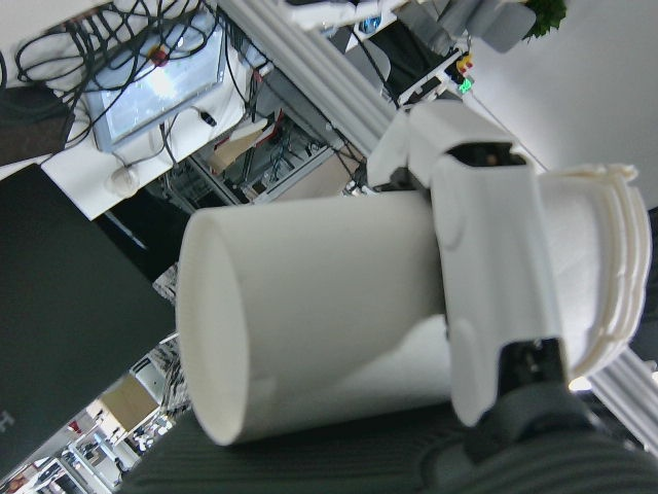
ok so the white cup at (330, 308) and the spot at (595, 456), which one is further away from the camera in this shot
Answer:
the white cup at (330, 308)
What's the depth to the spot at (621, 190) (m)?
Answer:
0.123m
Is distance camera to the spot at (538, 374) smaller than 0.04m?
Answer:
no
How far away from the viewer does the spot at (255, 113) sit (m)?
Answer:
1.478m
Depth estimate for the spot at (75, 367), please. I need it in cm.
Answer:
56.7cm
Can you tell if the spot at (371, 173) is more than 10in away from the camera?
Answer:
no
